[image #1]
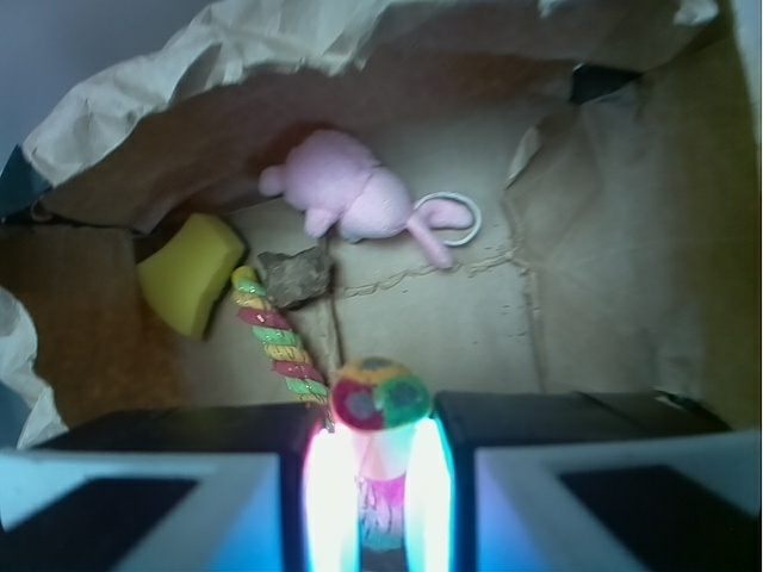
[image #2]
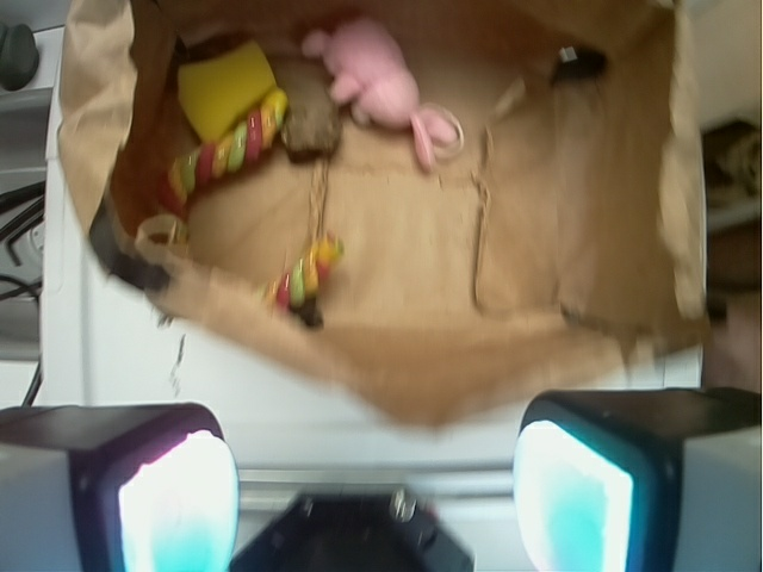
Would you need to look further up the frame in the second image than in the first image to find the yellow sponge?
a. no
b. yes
b
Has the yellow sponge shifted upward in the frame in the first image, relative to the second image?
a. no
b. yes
a
